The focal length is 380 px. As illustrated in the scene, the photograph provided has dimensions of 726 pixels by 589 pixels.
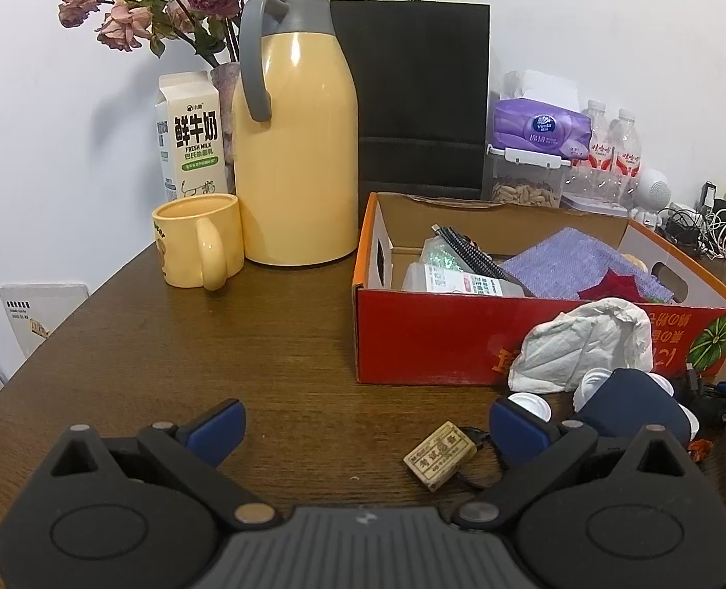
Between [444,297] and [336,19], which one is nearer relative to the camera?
[444,297]

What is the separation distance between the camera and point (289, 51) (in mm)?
311

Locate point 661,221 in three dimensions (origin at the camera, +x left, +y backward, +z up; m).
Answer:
(-0.566, -0.557, 0.145)

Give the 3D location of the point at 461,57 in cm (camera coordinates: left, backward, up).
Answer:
(-12.4, -41.1, 30.6)

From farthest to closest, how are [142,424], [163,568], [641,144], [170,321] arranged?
[641,144] → [170,321] → [142,424] → [163,568]

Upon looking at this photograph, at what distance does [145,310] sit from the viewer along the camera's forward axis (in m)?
0.326

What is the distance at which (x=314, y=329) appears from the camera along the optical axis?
0.990 feet

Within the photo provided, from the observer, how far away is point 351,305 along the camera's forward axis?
1.102 feet

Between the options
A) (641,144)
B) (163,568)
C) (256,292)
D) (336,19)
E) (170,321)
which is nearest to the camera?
(163,568)

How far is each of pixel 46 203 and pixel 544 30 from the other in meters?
1.047

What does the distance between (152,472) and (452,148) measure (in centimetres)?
49.2

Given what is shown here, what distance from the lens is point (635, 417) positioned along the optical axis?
0.508 feet

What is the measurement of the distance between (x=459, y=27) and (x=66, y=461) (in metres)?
0.539

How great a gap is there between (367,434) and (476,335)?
84 mm

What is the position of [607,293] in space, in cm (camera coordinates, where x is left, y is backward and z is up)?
(-17.2, -23.0, 0.2)

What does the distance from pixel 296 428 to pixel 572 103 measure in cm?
54.6

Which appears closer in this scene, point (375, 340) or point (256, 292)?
point (375, 340)

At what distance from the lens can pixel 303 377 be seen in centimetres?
25.0

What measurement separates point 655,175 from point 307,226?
1.989 ft

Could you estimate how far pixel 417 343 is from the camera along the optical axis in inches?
8.72

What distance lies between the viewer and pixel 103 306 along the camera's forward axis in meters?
0.334

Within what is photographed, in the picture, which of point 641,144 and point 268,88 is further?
point 641,144

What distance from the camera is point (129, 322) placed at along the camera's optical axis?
1.006 ft
